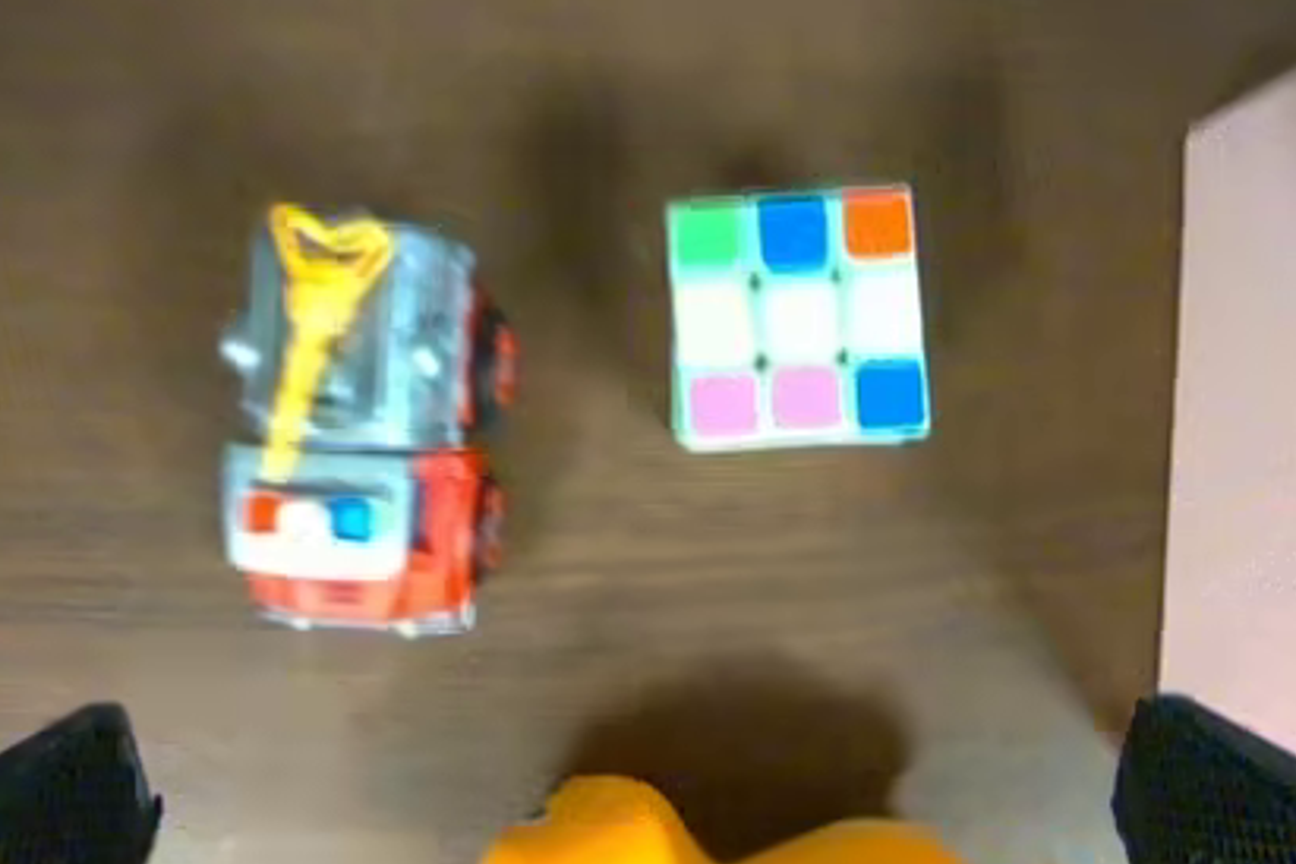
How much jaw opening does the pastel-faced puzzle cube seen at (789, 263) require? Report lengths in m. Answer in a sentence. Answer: Width-wise, the pastel-faced puzzle cube seen at (789, 263) comes in at 0.057 m.
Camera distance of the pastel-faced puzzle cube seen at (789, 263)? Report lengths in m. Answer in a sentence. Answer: In this image, the depth of the pastel-faced puzzle cube seen at (789, 263) is roughly 0.240 m.
